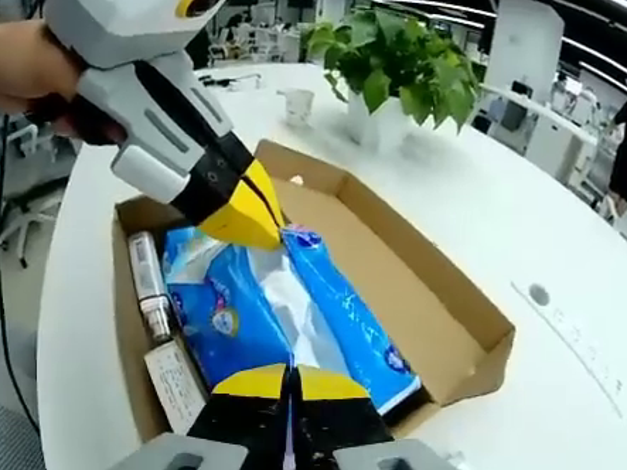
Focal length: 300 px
From this vantage point, how far off is point (x=280, y=331) in millimetres? Answer: about 126 millimetres
How far is it from point (x=469, y=43) over to point (x=457, y=109) in millimetres? Answer: about 5820 millimetres
For the log: distance between point (x=472, y=390) and point (x=432, y=41) in millimetres? Answer: about 558 millimetres
How far would I have to move to get from point (x=261, y=231) to point (x=204, y=135) in a straight line in millimetres? Answer: about 58 millimetres
From the camera's point of view, is point (x=204, y=135) more than 300 millimetres away? Return a boolean. Answer: false
